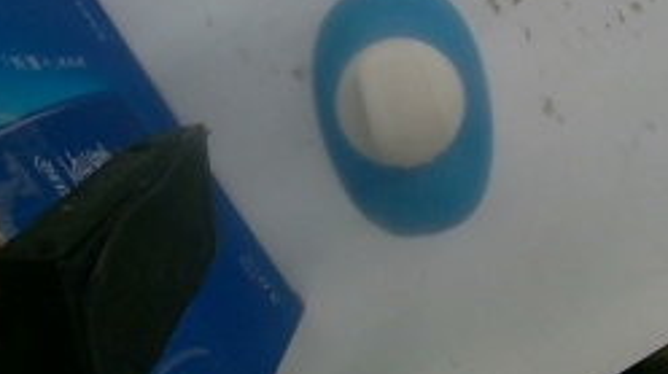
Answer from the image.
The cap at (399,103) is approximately 3.2 cm in width.
